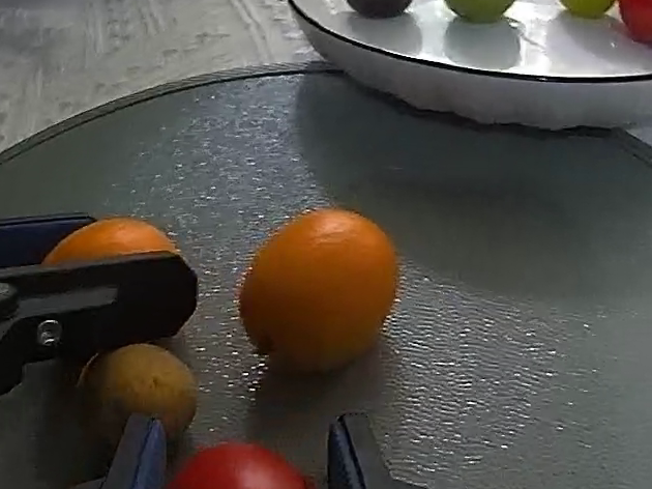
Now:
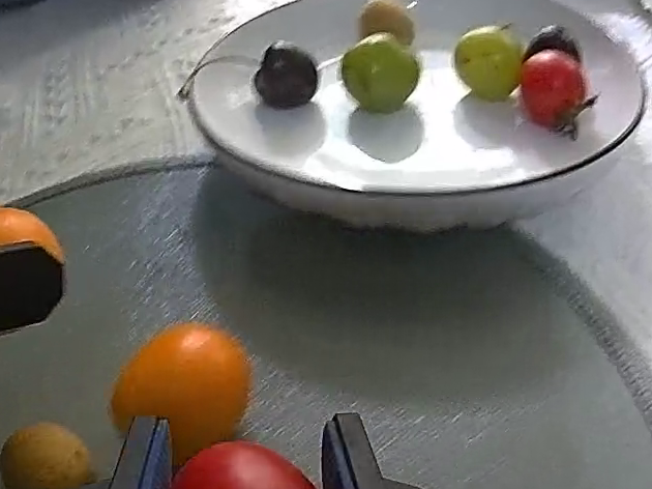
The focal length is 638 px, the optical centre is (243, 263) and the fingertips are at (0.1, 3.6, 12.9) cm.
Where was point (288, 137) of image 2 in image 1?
[387, 43]
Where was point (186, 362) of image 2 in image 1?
[324, 251]
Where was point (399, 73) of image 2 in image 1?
out of view
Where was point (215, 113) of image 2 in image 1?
[317, 13]
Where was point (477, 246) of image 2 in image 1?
[596, 150]
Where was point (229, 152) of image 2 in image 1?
[342, 46]
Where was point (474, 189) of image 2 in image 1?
[604, 78]
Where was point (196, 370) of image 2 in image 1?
[337, 257]
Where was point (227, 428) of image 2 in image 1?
[375, 319]
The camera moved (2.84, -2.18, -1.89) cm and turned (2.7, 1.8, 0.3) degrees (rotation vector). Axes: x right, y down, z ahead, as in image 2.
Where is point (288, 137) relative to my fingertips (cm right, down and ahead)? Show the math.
Match in image 1: (387, 43)
Lens distortion: too large to triangulate
Estimated depth ≈ 24.9 cm
Right of the camera = (x - centre x) * depth / focal length = (288 - 243) * 24.9 / 638 = 1.8 cm
Down from the camera = (y - centre y) * depth / focal length = (137 - 263) * 24.9 / 638 = -4.9 cm
From the fingertips = (right, down, depth) - fingertips = (1.8, -4.9, 24.9) - (0.1, 3.6, 12.9) = (1.7, -8.5, 12.0) cm
Is that point where the fingertips would close? no
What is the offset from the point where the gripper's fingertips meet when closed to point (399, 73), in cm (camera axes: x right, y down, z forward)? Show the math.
Match in image 1: out of view, so can't triangulate
Estimated depth ≈ 23.5 cm
Right of the camera ≈ 6.1 cm
Down from the camera ≈ -7.4 cm
From the fingertips = (right, down, depth) - fingertips = (6.1, -7.4, 23.5) - (0.1, 3.6, 12.9) = (6.0, -11.0, 10.6) cm
Is that point where the fingertips would close? no
